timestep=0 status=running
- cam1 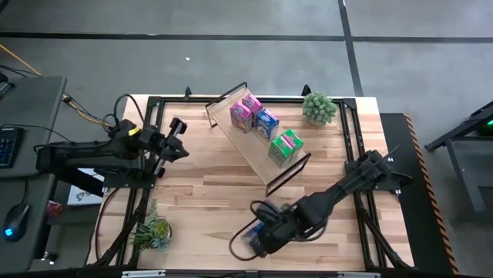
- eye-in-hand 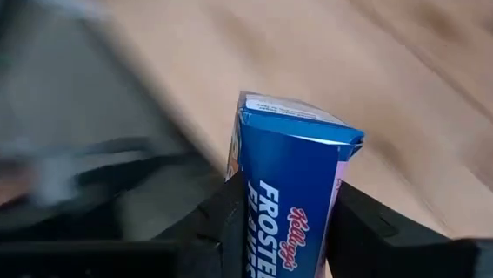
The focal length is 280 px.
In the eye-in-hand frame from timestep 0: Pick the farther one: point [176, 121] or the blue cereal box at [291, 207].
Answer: Point [176, 121]
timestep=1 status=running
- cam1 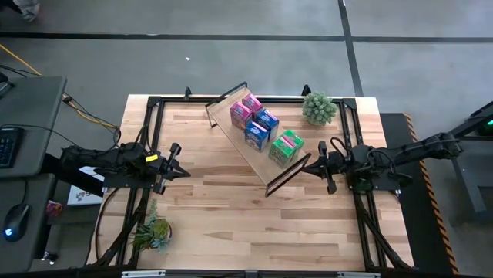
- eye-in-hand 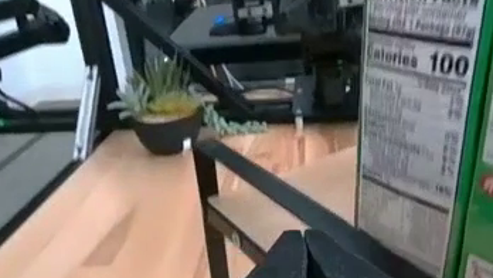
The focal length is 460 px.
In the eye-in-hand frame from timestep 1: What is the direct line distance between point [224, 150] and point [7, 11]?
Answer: Roughly 80.7 cm
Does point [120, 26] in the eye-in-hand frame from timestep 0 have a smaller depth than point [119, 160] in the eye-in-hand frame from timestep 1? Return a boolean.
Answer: True
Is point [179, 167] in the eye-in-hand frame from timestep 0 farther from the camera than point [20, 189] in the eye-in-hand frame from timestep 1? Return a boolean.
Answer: False
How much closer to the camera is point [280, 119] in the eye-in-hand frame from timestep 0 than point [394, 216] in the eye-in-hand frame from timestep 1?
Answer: 7.7 cm
